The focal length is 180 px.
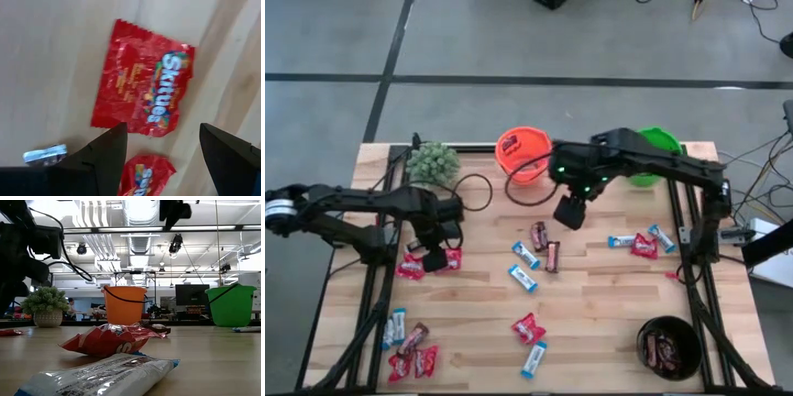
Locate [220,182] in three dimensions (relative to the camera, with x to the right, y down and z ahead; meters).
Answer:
(0.042, 0.040, 0.078)

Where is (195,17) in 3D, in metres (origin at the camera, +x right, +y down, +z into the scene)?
(0.049, -0.061, 0.129)

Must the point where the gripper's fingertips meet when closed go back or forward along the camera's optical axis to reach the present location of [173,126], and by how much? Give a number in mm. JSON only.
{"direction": "forward", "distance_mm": 46}

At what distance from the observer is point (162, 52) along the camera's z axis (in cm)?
13.0

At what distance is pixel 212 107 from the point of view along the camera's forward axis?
162 millimetres

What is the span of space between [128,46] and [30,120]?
0.088 metres

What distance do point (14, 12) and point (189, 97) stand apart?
136 mm

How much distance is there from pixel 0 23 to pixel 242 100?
203 millimetres

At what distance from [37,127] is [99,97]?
51 millimetres

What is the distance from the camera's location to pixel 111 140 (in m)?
0.080

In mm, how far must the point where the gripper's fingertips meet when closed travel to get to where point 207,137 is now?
26

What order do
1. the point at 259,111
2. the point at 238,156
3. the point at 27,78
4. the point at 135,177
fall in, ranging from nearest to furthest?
the point at 238,156
the point at 27,78
the point at 135,177
the point at 259,111

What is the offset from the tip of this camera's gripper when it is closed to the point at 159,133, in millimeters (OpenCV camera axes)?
(4, 11, 47)

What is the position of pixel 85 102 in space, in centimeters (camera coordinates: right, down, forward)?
(-3.4, 0.3, 13.7)

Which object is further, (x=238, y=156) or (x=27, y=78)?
(x=27, y=78)

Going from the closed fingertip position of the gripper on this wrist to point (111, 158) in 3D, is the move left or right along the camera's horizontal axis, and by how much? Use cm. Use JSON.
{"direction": "left", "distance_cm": 2.9}

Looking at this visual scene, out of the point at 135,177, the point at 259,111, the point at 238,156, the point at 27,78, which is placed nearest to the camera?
the point at 238,156

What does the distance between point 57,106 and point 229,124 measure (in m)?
0.164

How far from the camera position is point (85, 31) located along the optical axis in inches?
4.71

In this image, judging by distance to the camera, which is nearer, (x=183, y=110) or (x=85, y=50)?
(x=85, y=50)

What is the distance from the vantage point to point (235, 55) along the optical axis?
0.147 m

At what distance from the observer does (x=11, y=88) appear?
0.124 metres

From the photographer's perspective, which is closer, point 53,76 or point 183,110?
point 53,76

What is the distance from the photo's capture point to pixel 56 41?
0.119 meters

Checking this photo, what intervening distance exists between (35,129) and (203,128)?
0.391 ft

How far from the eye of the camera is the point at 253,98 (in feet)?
0.554

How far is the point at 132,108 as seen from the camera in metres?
0.141
